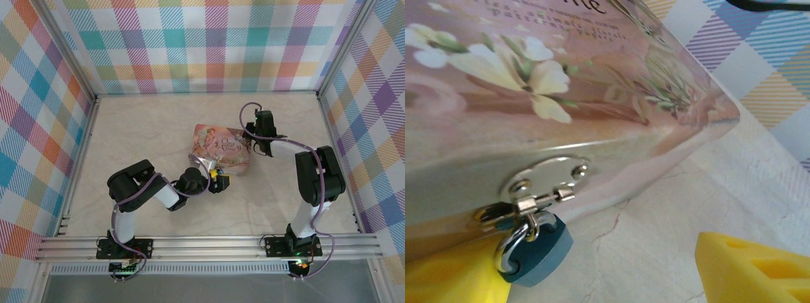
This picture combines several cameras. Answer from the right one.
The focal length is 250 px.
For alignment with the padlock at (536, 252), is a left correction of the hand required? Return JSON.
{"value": true}

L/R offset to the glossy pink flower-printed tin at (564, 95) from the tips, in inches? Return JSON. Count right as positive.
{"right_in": -0.5}

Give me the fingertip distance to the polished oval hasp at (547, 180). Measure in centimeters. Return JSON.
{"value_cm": 4.3}

